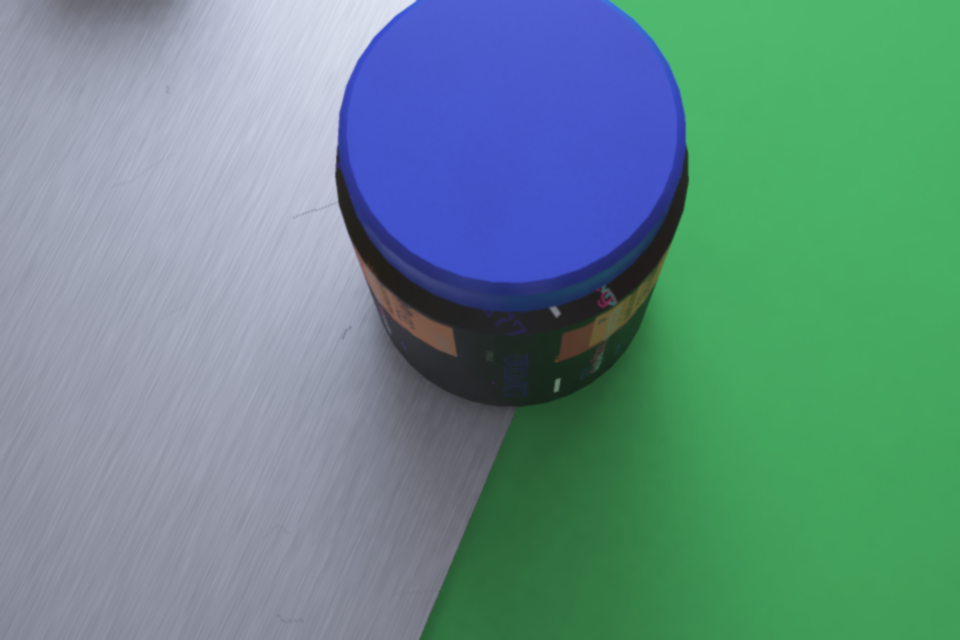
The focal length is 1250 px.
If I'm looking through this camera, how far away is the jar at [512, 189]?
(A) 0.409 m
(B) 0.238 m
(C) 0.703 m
(B)
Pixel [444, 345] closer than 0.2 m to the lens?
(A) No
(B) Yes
(A)
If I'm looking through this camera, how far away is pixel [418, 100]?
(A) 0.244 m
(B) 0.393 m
(A)
